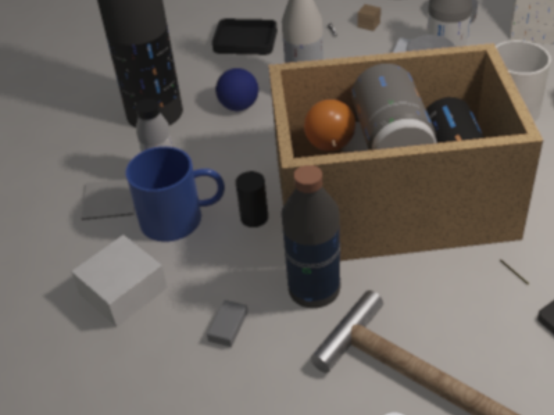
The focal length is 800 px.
the mug located at column 168, row 204 camera range (meters) = 1.01
point column 353, row 138 camera range (meters) = 1.04
the tray located at column 245, row 36 camera range (meters) = 1.38
